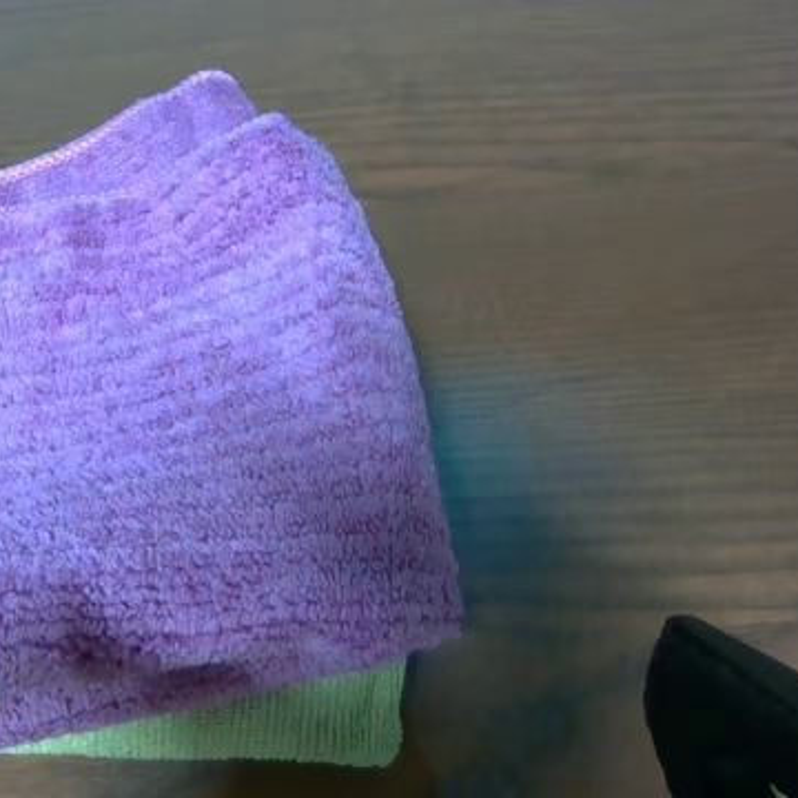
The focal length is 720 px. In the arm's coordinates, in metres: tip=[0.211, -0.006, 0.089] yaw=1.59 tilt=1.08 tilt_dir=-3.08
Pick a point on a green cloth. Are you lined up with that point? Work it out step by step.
Green cloth: at (258, 721)
Spot straight below the gripper: (327, 754)
Error right in the image ≈ -0.015 m
Error up in the image ≈ 0.006 m
Image right, in the arm's axes = (cos(yaw), sin(yaw)) = (cos(1.59), sin(1.59)) = (-0.019, 1.000)
Image up, in the arm's axes = (-sin(yaw), cos(yaw)) = (-1.000, -0.019)
Move = error right × image right + error up × image up = -0.015 × (-0.019, 1.000) + 0.006 × (-1.000, -0.019) = (-0.006, -0.015) m
Target = tip + move = (0.211, -0.006) + (-0.006, -0.015) = (0.205, -0.021) m
Distance to move = √((-0.006)² + (-0.015)²) = 0.016 m
Lined up (within 0.02 m)? 0.016 < 0.02, so yes
